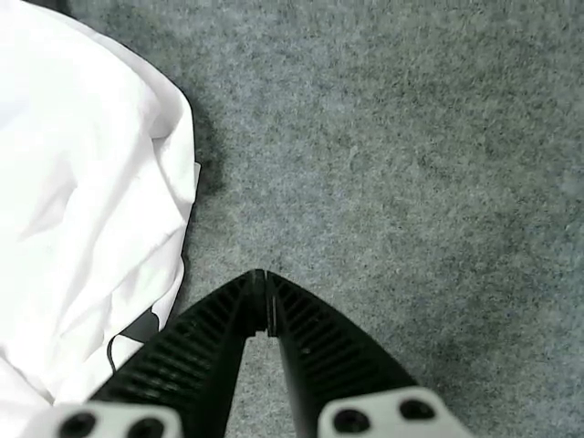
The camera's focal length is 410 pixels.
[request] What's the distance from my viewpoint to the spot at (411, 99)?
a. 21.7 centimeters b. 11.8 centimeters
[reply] a
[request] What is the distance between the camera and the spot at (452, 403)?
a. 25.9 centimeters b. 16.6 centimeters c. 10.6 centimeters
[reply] a
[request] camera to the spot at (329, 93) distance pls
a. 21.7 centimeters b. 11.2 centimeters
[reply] a
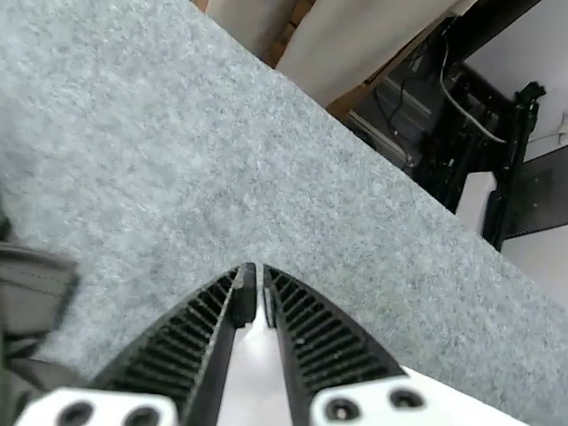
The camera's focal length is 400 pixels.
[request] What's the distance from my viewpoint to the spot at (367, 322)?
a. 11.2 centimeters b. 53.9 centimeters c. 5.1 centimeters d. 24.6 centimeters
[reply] d
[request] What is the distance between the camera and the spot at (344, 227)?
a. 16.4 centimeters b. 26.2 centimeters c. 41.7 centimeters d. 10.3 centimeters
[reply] b
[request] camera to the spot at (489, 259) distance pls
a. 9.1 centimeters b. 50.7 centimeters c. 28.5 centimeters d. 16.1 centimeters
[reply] c
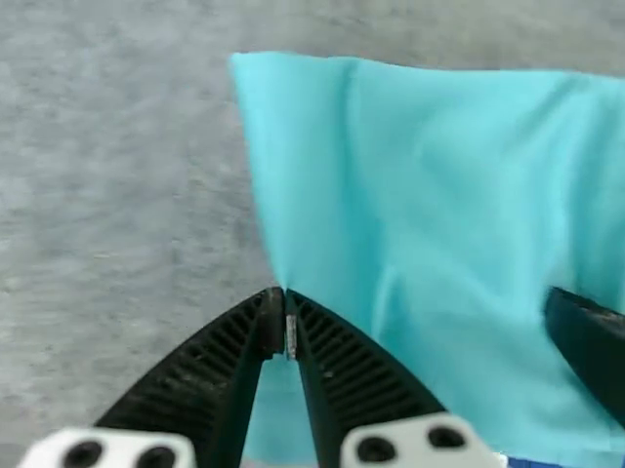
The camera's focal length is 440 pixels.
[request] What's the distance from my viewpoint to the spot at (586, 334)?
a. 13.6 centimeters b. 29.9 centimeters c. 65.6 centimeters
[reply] a
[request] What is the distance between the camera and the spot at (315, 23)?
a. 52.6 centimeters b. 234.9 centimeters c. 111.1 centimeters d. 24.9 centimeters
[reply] d
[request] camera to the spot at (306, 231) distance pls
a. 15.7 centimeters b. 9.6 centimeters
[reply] a
